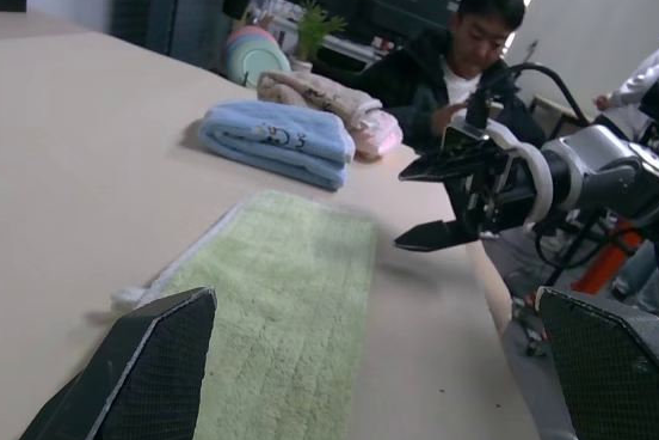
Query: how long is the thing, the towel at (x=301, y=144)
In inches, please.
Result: 6.1
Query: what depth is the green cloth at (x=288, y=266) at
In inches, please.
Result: 13.0
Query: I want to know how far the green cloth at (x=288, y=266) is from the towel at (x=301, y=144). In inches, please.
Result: 7.9
